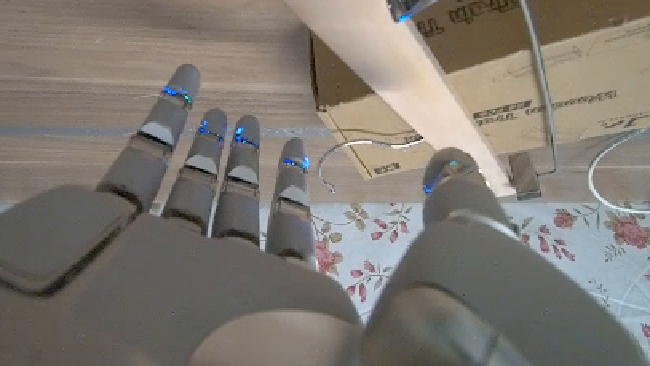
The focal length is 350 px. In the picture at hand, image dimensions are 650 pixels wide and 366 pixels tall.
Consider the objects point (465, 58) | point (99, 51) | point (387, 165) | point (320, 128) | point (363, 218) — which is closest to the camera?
point (465, 58)

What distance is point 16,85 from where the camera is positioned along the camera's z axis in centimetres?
25.0

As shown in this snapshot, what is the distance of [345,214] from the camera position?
0.66m

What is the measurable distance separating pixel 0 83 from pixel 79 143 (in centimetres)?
11.1

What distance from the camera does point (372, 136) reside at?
0.26 m

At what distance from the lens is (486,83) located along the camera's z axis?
21.4cm

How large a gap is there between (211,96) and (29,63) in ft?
0.47

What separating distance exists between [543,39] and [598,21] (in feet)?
0.07

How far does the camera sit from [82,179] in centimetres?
44.4

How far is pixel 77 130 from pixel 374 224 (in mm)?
497

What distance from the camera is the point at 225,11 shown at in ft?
0.72

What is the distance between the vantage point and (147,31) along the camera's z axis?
222mm

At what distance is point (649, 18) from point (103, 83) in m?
0.34

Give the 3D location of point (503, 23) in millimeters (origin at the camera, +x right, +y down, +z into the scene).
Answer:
(88, -75, 195)

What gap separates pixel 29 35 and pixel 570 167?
66.2 centimetres

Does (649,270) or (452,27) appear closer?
(452,27)

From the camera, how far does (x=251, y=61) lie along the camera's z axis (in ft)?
0.88

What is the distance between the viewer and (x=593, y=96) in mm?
242

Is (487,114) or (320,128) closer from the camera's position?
(487,114)

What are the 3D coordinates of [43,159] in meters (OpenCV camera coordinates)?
(-0.340, -0.026, 0.375)

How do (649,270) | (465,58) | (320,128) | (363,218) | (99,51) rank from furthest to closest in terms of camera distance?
1. (649,270)
2. (363,218)
3. (320,128)
4. (99,51)
5. (465,58)

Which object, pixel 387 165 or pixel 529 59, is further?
pixel 387 165

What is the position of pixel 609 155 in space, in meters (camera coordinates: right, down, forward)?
(0.367, -0.036, 0.549)
